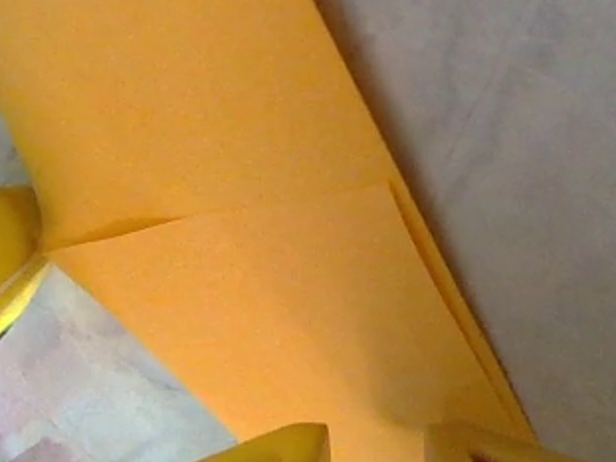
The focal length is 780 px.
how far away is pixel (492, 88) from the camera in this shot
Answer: From where the picture was taken, pixel (492, 88) is about 6.2 centimeters away.
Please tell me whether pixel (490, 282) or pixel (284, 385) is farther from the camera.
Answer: Comparing how far pixel (490, 282) and pixel (284, 385) are from the camera, the farther is pixel (284, 385).
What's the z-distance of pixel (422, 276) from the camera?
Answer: From where the picture was taken, pixel (422, 276) is about 7.8 centimeters away.
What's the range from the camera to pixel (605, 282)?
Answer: Pixel (605, 282) is at a depth of 6.3 centimeters.
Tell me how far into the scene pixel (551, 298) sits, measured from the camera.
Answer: The scene depth at pixel (551, 298) is 6.9 centimeters.
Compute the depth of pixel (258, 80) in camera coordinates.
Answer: The camera is separated from pixel (258, 80) by 8.2 centimeters.
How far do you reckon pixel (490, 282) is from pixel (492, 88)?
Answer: The 3D distance between pixel (490, 282) and pixel (492, 88) comes to 2.0 centimeters.
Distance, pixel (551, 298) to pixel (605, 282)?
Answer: From pixel (551, 298) to pixel (605, 282) it is 0.6 centimeters.
